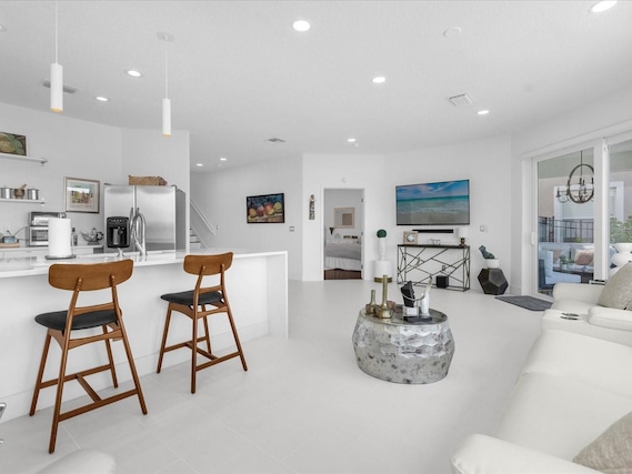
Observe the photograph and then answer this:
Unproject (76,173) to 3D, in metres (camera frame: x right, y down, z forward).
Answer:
(-3.50, -0.92, 5.08)

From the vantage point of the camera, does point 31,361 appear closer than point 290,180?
Yes

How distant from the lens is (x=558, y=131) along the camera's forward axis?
5.04m

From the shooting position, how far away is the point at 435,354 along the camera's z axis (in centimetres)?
256

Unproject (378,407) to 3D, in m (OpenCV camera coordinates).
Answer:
(0.40, 1.11, 2.26)

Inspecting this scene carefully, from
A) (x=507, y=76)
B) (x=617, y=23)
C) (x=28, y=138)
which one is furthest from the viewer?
(x=28, y=138)

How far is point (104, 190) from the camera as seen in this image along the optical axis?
5.08 m

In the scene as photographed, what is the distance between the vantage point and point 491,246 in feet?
21.1

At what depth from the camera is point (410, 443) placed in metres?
1.90

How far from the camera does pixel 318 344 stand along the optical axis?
11.4 feet

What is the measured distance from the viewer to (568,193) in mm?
5135

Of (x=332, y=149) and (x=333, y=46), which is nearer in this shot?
(x=333, y=46)

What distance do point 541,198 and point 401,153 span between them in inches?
111

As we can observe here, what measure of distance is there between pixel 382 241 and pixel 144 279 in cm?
541

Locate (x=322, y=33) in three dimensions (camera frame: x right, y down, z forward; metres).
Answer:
(0.06, -1.70, 2.92)

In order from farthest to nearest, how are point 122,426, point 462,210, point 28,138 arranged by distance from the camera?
point 462,210 > point 28,138 > point 122,426

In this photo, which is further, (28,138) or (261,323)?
(28,138)

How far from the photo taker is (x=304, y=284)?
715 cm

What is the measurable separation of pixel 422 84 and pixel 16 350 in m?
4.31

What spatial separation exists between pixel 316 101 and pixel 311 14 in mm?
1805

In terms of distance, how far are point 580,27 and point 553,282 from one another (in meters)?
3.85

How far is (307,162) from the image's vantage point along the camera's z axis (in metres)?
7.51

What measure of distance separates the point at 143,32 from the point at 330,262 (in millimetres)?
7184
